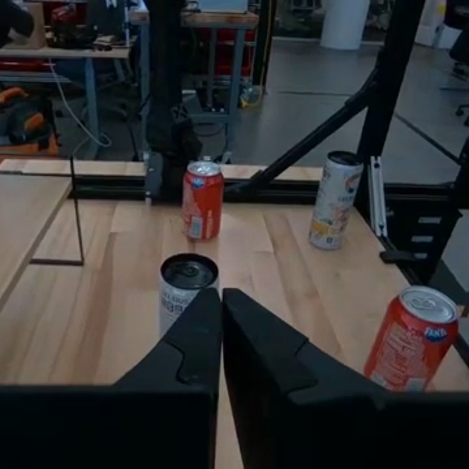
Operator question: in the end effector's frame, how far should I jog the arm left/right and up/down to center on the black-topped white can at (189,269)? Left 12 millimetres, down 108 millimetres
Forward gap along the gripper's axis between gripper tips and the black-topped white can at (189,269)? 270 millimetres
